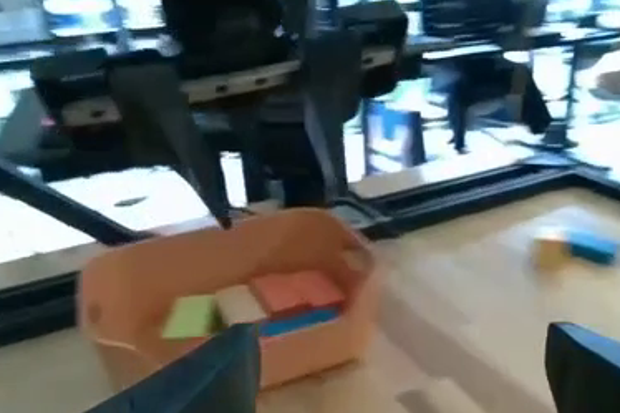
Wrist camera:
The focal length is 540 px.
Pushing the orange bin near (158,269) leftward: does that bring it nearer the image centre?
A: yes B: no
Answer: B
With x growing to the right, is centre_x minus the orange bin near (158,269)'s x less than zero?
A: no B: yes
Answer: A
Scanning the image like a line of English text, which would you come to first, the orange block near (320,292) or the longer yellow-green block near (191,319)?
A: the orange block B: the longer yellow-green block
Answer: B
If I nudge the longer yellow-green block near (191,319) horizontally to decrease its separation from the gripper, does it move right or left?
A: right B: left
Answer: A
